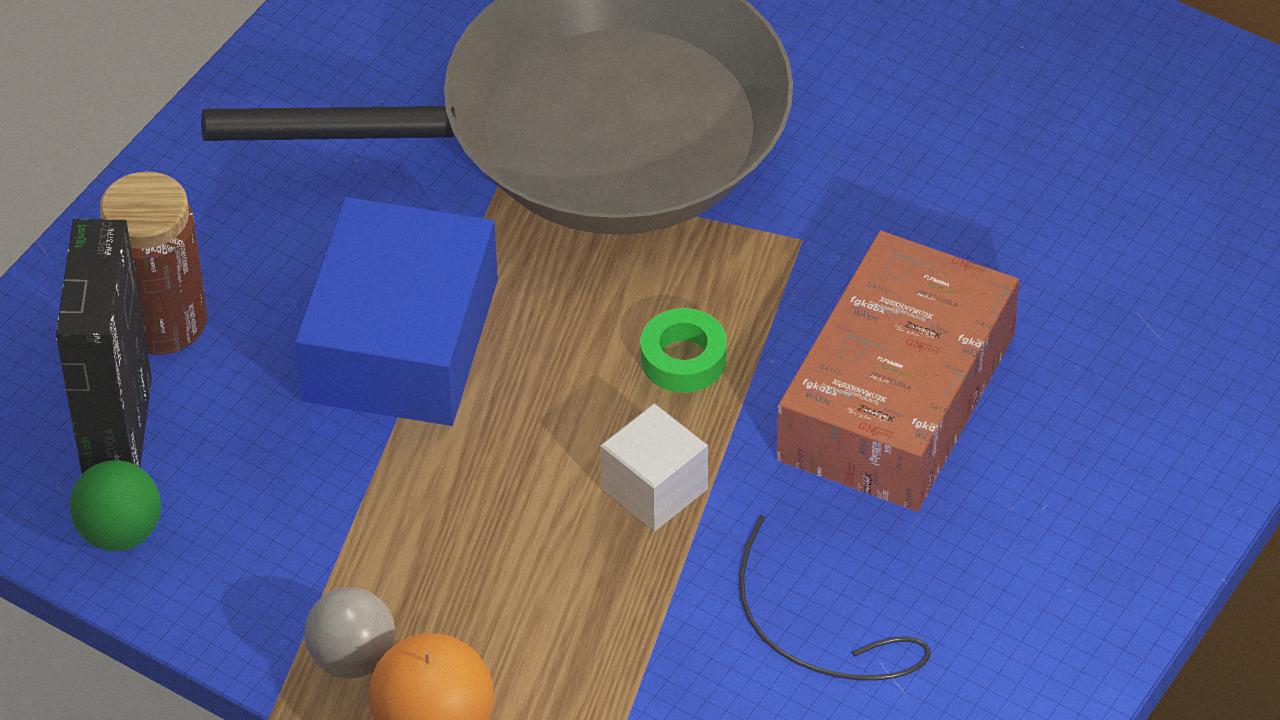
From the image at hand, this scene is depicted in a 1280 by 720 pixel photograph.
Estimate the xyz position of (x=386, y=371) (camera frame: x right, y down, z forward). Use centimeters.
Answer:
(-16.5, 0.7, 276.6)

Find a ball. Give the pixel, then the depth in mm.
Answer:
[349, 632], 2630 mm

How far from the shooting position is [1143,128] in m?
2.957

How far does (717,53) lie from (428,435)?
0.386 metres

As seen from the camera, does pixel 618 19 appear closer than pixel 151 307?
No

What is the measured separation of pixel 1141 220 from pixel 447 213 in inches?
18.72

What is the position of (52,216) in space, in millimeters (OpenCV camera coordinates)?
(-561, -137, 4069)

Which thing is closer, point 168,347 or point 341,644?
point 341,644

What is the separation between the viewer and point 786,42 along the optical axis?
9.883ft

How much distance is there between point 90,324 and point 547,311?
351 millimetres

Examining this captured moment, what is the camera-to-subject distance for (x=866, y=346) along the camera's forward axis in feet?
9.052

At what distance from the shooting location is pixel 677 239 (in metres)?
2.897

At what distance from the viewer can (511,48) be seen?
2990mm

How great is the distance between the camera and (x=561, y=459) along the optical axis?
9.116 feet

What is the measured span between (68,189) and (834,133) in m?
1.324

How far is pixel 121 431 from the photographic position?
2716 millimetres

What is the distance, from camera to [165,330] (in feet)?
9.227
